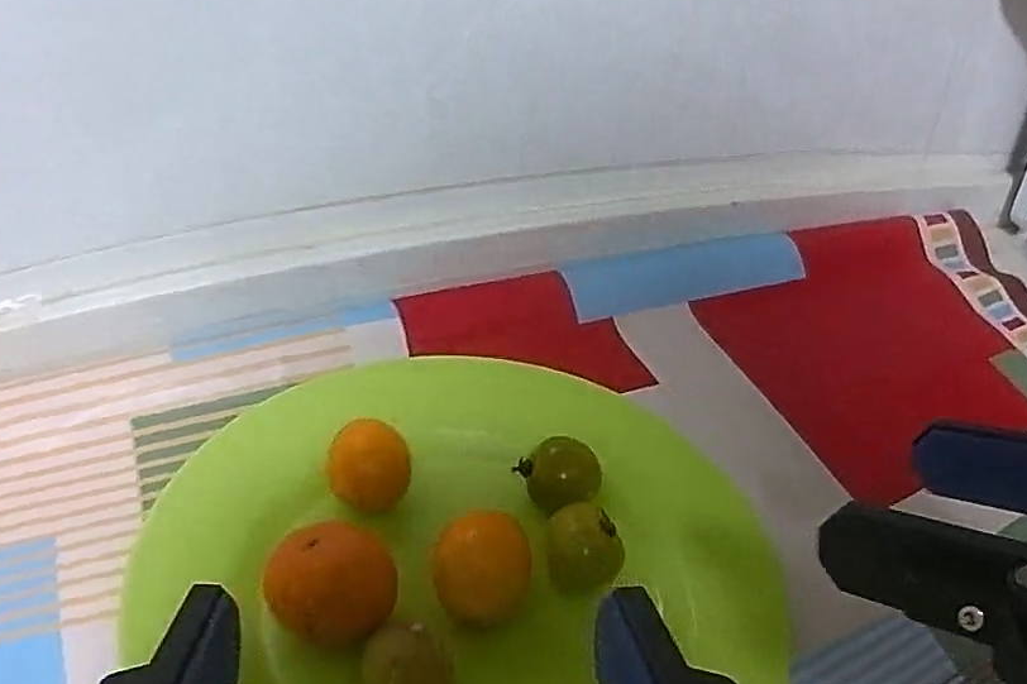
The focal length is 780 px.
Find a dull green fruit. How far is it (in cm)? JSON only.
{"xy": [409, 663], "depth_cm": 21.4}
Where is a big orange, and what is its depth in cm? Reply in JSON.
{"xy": [329, 580], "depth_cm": 22.5}
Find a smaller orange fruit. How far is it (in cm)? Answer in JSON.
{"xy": [481, 565], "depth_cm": 23.7}
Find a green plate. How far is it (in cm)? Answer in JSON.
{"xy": [719, 546], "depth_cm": 25.7}
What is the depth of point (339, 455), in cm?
27.1
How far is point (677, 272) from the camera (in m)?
0.392
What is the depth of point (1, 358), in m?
0.310
